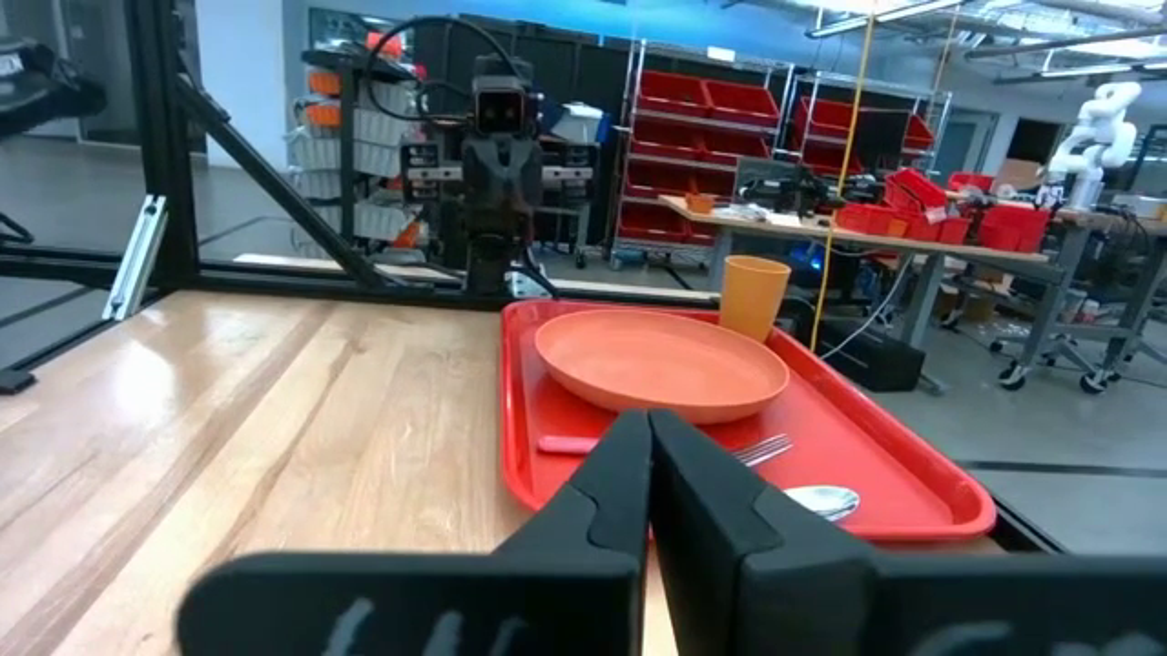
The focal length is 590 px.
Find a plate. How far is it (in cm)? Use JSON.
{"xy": [660, 358], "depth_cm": 63.1}
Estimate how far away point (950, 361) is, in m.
3.50
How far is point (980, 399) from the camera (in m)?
2.99
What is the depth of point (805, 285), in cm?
360.1
